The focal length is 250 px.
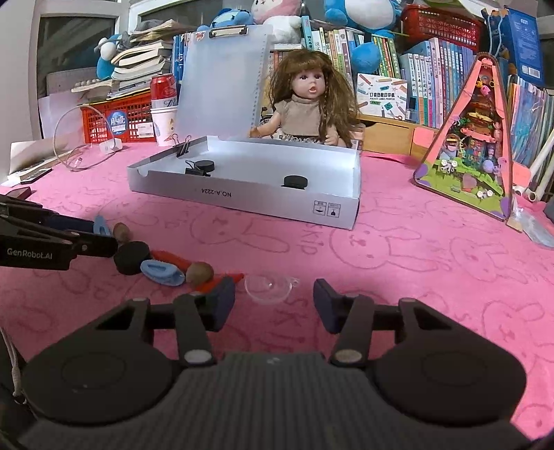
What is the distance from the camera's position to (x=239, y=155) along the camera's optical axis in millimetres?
473

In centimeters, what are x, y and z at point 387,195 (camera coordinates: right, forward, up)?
(16.5, 35.0, 3.6)

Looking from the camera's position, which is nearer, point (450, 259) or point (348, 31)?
point (450, 259)

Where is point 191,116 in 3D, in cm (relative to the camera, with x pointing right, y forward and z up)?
(-19.8, 56.9, 25.2)

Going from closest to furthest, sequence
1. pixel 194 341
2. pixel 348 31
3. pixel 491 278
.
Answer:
1. pixel 194 341
2. pixel 491 278
3. pixel 348 31

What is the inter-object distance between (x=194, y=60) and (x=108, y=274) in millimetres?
580

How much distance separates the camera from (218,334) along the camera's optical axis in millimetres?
146

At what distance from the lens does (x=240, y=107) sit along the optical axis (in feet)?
1.754

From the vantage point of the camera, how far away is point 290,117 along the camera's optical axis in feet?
1.662

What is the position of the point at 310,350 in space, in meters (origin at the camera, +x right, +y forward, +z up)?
(0.022, 0.138, -0.077)

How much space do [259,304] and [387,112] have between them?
53.2 centimetres

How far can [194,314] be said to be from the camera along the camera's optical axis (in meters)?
0.077

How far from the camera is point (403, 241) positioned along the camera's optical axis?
243 millimetres

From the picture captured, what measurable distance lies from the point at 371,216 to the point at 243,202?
0.149 m

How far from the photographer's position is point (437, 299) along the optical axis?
170mm

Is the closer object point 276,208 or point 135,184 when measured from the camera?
point 276,208

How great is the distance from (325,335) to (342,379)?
0.109 metres

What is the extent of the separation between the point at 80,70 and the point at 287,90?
0.776 meters

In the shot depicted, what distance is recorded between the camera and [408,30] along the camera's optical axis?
472mm

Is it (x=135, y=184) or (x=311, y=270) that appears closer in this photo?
(x=311, y=270)

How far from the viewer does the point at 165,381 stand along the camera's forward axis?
0.045 metres

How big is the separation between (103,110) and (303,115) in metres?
0.652

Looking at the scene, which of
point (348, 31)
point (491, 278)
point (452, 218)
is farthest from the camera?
point (348, 31)
